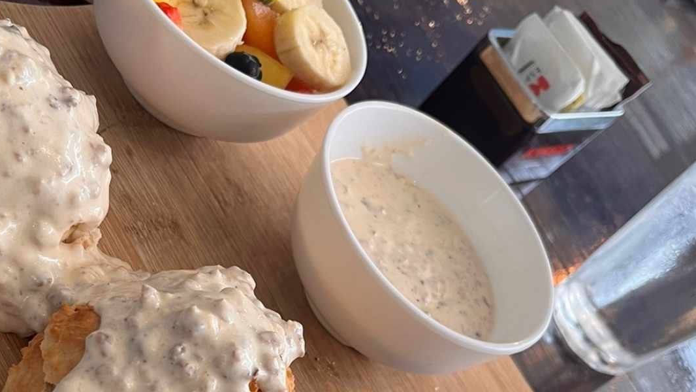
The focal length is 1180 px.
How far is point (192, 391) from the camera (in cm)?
39.4
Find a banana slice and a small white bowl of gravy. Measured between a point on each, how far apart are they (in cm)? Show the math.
Banana slice: pixel (209, 12), depth: about 47.3 cm
Small white bowl of gravy: pixel (418, 244), depth: about 50.2 cm
Difference in the image plane: about 12.5 cm
Depth difference = 50.2 - 47.3 = 2.9 cm
Total distance = sqrt(difference in the image plane^2 + depth difference^2) = sqrt(12.5^2 + 2.9^2) = 12.8 cm
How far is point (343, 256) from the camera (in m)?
0.460
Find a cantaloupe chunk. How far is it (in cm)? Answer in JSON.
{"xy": [260, 25], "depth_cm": 48.6}
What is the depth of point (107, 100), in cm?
49.5
